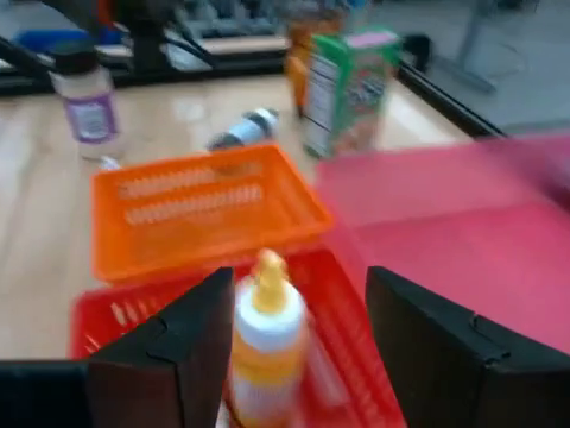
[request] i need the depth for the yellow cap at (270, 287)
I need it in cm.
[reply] Close to 14.9 centimetres.
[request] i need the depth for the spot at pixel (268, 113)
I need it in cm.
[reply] Close to 43.2 centimetres.
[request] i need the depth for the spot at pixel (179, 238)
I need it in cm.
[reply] Close to 31.4 centimetres.
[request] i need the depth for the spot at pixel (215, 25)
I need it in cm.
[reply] Close to 191.3 centimetres.
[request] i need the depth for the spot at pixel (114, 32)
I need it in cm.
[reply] Close to 52.6 centimetres.
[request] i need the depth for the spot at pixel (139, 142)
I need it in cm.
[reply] Close to 43.0 centimetres.
